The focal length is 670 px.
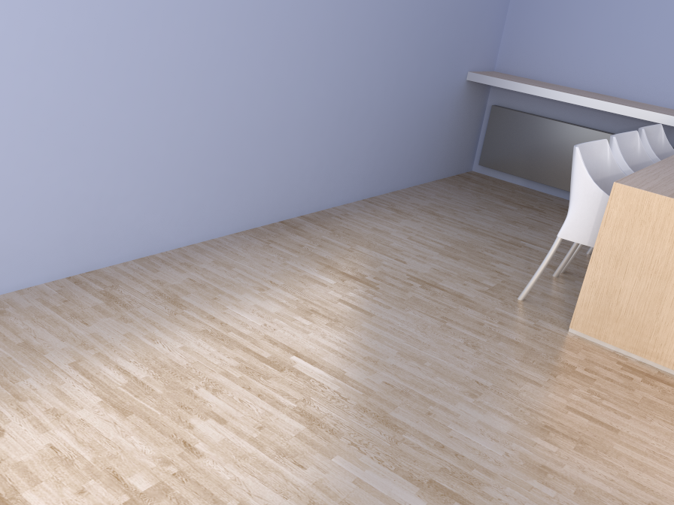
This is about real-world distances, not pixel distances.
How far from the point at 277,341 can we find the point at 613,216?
1506 mm

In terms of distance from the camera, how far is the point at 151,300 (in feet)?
9.07

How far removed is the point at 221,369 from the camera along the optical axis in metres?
2.37

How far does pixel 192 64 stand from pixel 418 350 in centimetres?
161

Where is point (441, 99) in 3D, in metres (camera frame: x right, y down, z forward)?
(0.77, -1.12, 4.90)

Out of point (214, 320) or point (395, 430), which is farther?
point (214, 320)

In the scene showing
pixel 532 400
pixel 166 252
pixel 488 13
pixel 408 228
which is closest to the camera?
pixel 532 400

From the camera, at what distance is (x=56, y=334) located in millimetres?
2434

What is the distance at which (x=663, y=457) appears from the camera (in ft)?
7.35

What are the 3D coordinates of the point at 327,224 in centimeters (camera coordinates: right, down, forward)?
(-6, -17, 394)

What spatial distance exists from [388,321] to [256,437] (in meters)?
1.01

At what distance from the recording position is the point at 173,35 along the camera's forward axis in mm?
2872

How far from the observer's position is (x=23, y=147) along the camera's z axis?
2514mm

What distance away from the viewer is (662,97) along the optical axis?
15.4ft

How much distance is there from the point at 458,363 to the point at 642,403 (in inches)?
28.2

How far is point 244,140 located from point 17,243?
1.24m

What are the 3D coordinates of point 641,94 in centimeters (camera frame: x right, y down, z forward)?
(219, -114, 479)

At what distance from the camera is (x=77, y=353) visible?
2.33 meters

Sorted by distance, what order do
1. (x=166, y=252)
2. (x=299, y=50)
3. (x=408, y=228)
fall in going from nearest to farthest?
(x=166, y=252)
(x=299, y=50)
(x=408, y=228)

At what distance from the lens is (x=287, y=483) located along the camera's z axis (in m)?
1.88

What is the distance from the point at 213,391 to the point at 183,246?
1.25 m

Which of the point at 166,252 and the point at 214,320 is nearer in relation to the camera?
the point at 214,320
